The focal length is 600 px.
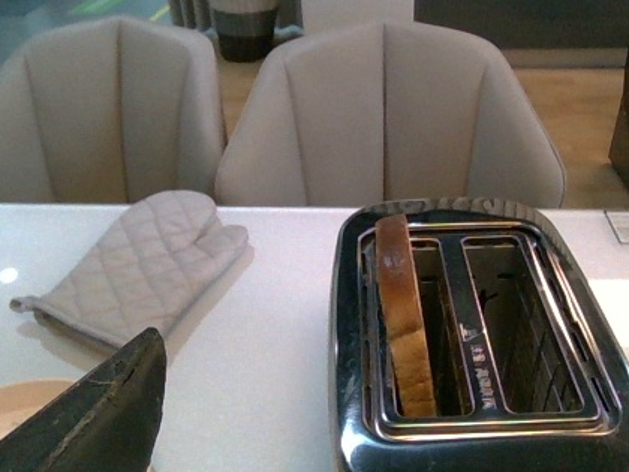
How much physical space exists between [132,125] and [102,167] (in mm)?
96

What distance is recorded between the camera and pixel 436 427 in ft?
0.89

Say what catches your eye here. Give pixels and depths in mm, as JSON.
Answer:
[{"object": "white chrome-topped toaster", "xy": [496, 394], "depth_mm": 283}]

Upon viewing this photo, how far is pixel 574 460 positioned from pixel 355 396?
10.2 centimetres

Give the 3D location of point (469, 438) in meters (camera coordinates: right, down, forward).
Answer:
(0.070, 0.091, 0.265)

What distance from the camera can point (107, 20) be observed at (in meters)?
0.99

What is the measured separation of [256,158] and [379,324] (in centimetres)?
55.4

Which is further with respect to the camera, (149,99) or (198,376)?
(149,99)

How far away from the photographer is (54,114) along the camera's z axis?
100.6cm

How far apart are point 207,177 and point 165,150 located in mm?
130

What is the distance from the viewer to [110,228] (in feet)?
2.32

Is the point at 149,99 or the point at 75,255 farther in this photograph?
the point at 149,99

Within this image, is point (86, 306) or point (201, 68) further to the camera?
point (201, 68)

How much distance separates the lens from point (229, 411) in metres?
0.52

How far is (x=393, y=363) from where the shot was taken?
1.004ft

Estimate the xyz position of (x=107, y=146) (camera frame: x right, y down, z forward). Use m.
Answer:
(-0.347, -0.152, 1.027)

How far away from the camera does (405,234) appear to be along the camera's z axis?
0.33m

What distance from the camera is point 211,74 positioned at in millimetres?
923
